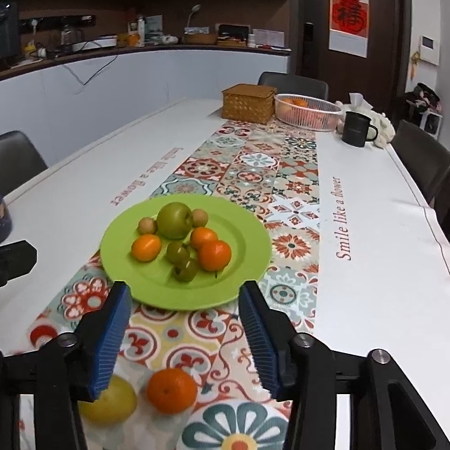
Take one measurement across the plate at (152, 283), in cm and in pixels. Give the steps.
Real span ≈ 21.3 cm
Opposite edges: (100, 252), (271, 252)
Span in pixels = 271 - 100 = 171 px
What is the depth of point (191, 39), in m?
1.804
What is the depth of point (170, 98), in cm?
201.9
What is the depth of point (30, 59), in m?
1.126
